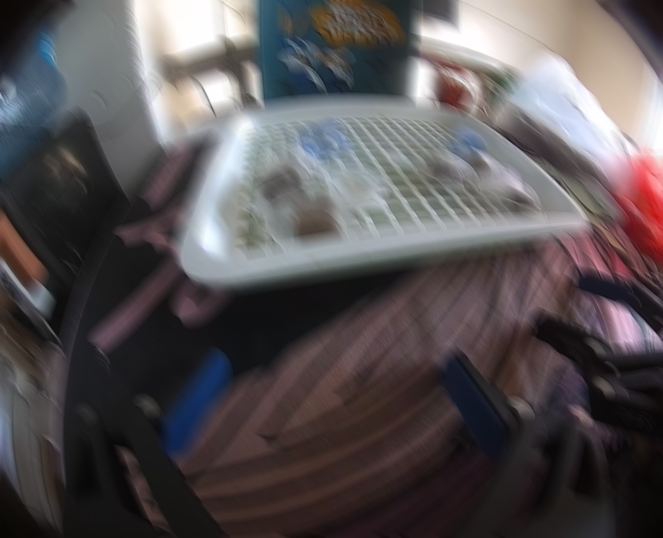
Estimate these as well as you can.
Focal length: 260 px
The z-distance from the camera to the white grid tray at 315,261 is 10 centimeters.
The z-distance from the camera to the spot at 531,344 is 11 centimeters.
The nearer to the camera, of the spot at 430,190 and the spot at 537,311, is the spot at 537,311.
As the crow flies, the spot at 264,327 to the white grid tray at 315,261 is 5 centimeters.
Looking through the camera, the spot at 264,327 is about 12 centimeters away.
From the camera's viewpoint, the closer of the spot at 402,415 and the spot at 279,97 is the spot at 402,415.
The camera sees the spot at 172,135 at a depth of 34 centimeters.
